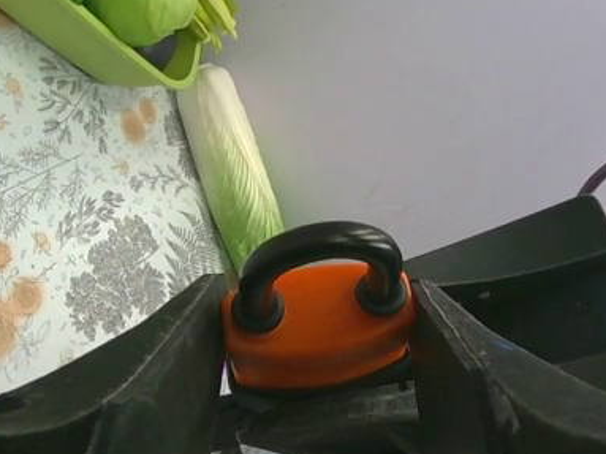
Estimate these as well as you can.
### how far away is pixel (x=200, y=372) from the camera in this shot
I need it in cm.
It's 12cm away.

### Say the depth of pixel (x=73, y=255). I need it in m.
Its depth is about 0.55m.

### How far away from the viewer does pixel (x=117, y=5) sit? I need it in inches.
Roughly 20in.

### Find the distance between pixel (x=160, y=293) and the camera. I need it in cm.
It's 65cm away.

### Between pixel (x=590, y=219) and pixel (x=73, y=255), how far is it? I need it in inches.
Close to 18in.

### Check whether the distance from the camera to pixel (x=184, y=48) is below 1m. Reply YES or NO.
YES

